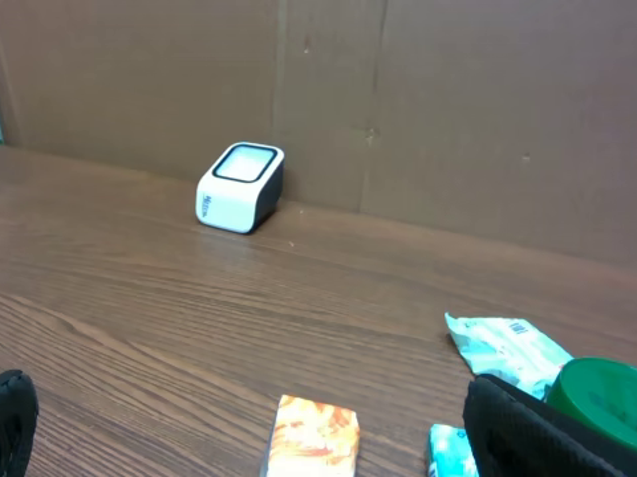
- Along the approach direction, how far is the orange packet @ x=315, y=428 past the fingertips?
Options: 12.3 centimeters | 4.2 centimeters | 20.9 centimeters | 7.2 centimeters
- 12.3 centimeters
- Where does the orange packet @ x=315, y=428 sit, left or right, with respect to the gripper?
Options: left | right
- right
